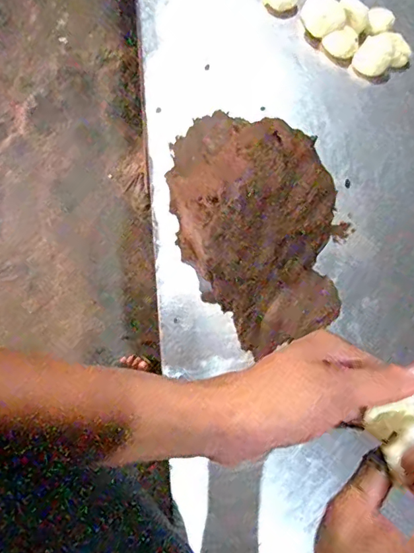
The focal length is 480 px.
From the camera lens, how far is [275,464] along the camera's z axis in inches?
21.88

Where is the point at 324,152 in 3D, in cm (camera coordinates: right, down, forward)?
(17.6, -18.5, 71.1)

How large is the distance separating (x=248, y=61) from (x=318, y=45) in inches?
5.02

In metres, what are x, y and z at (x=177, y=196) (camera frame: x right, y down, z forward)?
(-0.040, -0.110, 0.655)

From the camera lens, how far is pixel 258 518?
538 mm

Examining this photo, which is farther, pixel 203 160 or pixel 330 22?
pixel 330 22

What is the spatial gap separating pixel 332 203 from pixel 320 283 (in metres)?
0.122

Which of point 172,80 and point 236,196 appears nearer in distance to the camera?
point 236,196

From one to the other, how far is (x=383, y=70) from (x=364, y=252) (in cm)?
33.3

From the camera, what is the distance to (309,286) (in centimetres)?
63.1

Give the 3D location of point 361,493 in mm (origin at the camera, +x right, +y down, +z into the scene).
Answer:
(88, 123, 269)

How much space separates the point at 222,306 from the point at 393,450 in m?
0.360

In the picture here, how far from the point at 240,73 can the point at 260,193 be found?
0.278m

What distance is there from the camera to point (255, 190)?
1.935 feet

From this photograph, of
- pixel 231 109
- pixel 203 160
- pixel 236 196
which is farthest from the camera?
pixel 231 109

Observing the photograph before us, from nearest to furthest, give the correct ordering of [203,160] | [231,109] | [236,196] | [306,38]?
[236,196] → [203,160] → [231,109] → [306,38]

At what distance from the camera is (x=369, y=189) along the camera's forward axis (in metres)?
0.708

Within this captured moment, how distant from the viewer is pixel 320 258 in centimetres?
65.3

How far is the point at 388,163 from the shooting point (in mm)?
731

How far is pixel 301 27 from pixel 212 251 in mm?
471

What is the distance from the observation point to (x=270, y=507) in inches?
21.24

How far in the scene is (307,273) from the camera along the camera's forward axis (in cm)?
63.8
